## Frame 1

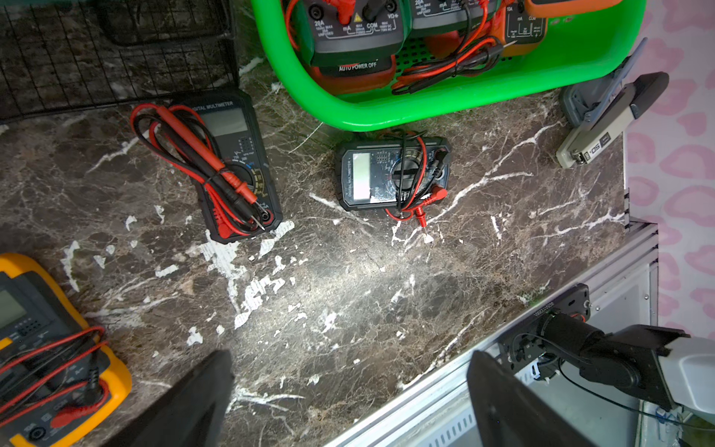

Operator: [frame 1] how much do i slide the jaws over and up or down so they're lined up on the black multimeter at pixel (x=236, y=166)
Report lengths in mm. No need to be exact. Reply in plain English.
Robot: 99 mm left and 30 mm up should do it.
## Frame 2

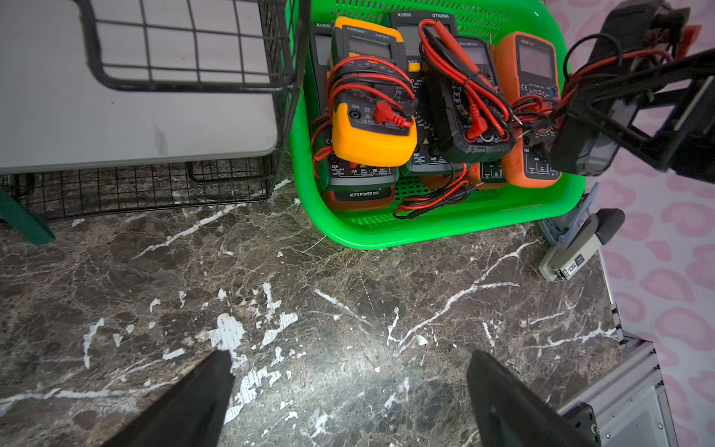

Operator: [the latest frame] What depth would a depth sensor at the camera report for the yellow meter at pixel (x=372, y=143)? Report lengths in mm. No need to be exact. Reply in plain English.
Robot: Estimated at 184 mm.
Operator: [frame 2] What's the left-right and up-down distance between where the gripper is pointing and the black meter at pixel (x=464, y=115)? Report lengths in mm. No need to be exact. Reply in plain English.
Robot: You'd go 105 mm right and 67 mm up.
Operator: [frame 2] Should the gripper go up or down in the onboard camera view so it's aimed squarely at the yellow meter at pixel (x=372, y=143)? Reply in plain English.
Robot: The gripper should go up.
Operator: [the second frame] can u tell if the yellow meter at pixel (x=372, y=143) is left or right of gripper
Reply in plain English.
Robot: Hmm, right.
